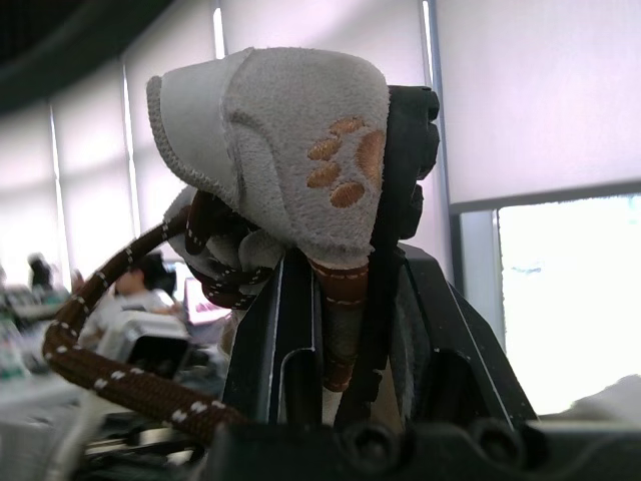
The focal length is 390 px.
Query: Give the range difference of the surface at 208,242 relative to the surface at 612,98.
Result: -77.6 cm.
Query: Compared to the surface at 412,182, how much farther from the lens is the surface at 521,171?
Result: 94.5 cm.
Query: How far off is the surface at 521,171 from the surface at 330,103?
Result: 110.0 cm.
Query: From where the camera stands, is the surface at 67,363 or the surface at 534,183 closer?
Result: The surface at 67,363.
